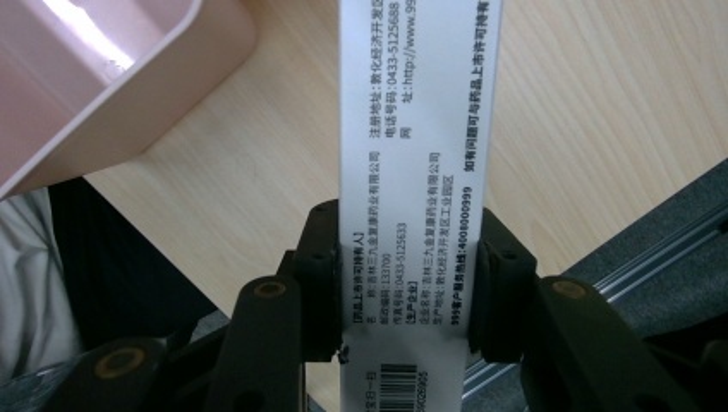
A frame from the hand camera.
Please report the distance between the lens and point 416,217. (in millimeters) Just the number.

84

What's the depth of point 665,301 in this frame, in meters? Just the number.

1.169

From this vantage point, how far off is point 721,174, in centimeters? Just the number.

107.9

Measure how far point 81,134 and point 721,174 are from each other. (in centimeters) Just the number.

148.4

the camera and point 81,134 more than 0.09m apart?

Yes.

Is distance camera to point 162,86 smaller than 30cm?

Yes.

